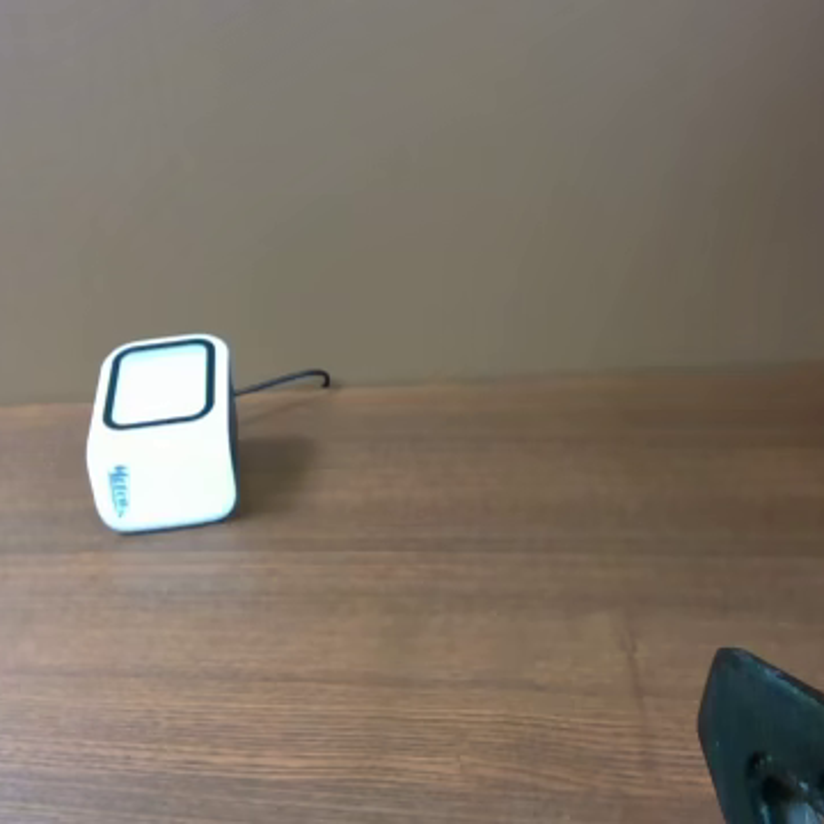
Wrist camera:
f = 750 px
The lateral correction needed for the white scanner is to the left.
